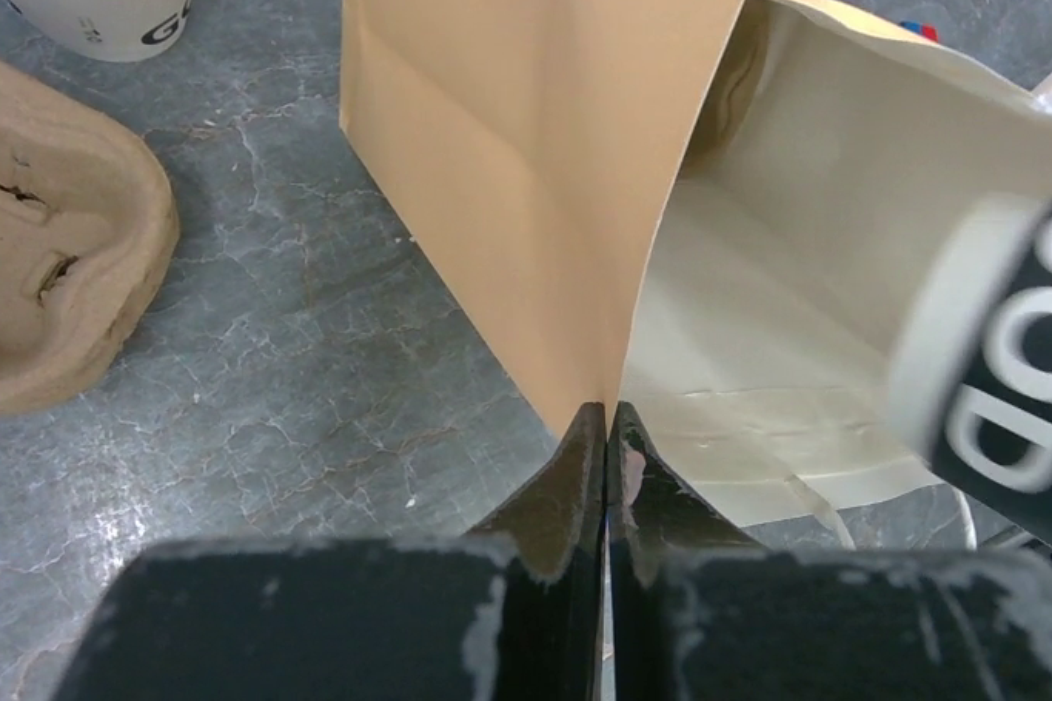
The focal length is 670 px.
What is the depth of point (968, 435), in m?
0.128
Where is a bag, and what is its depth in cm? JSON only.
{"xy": [584, 99], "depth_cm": 12.7}
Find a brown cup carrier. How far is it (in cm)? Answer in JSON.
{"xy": [63, 207], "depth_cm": 24.3}
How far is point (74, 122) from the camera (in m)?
0.216
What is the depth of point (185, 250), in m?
0.292
